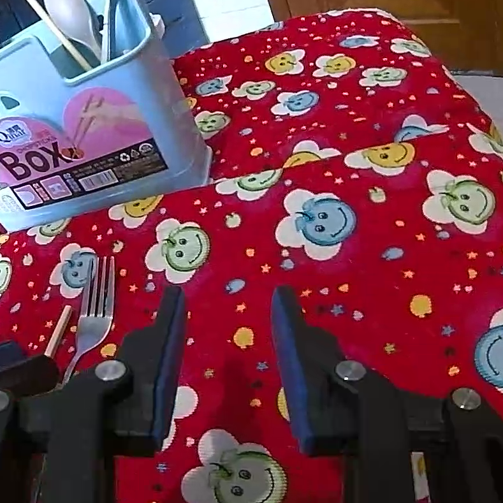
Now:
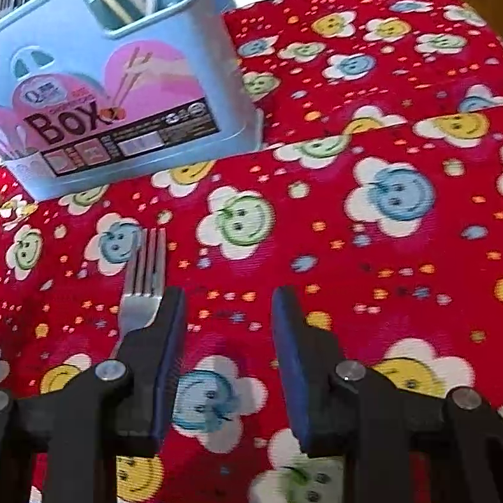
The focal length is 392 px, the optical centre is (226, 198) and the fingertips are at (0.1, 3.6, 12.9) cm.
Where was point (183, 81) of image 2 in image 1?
[133, 124]
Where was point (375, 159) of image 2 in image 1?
[303, 190]
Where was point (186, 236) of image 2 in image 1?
[135, 263]
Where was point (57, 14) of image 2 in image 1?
[21, 64]
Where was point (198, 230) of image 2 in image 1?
[146, 258]
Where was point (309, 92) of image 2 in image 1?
[256, 128]
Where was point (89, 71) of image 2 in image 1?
[50, 115]
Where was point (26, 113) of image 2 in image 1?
out of view
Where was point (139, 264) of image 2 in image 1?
[93, 289]
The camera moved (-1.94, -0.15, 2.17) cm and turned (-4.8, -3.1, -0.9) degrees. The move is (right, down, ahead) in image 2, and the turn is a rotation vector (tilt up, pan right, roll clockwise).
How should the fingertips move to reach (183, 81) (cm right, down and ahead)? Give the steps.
Match in image 1: (133, 124)
Lens distortion: too large to triangulate
Depth ≈ 19.8 cm
Right of the camera ≈ -2.3 cm
Down from the camera ≈ -6.1 cm
From the fingertips = (right, down, depth) - fingertips = (-2.3, -6.1, 19.8) - (0.1, 3.6, 12.9) = (-2.4, -9.7, 6.9) cm
Between the fingers? no
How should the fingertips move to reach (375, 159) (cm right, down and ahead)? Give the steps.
Match in image 1: (303, 190)
Lens distortion: too large to triangulate
Depth ≈ 17.2 cm
Right of the camera ≈ 6.9 cm
Down from the camera ≈ -1.8 cm
From the fingertips = (right, down, depth) - fingertips = (6.9, -1.8, 17.2) - (0.1, 3.6, 12.9) = (6.8, -5.4, 4.3) cm
Between the fingers? no
